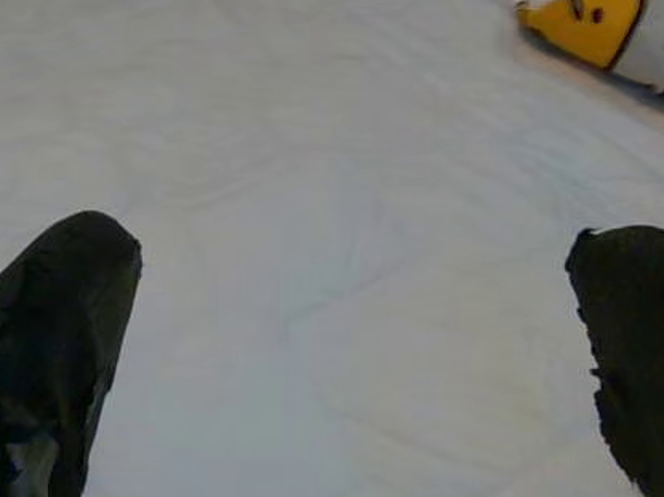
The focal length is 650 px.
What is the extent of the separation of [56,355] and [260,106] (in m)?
0.444

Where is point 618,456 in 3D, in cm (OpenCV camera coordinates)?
(4.0, 2.9, 9.4)

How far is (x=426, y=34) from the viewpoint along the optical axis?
561mm

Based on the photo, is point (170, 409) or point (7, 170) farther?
point (7, 170)

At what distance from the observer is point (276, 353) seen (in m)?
0.329

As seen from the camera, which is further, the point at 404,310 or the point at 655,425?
the point at 404,310

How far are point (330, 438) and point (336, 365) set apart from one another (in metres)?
0.038

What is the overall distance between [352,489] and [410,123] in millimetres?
270

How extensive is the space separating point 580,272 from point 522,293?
250mm

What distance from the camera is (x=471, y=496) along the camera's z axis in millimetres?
272

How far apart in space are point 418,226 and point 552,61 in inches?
8.66

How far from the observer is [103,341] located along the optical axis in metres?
0.086

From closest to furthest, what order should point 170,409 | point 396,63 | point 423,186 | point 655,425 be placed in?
point 655,425 < point 170,409 < point 423,186 < point 396,63

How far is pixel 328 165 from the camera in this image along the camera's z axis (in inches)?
17.10

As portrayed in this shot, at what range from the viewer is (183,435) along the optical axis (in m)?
0.300

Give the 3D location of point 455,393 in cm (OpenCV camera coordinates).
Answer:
(5.6, 6.6, 30.6)

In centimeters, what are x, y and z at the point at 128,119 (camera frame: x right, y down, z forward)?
(-15.8, -10.1, 49.4)

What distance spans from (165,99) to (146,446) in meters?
0.304

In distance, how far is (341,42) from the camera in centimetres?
56.5

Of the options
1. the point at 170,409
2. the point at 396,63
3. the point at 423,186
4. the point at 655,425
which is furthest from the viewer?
the point at 396,63

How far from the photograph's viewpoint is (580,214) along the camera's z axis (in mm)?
382

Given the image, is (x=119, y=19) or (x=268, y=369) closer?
(x=268, y=369)

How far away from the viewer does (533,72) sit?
0.499 m
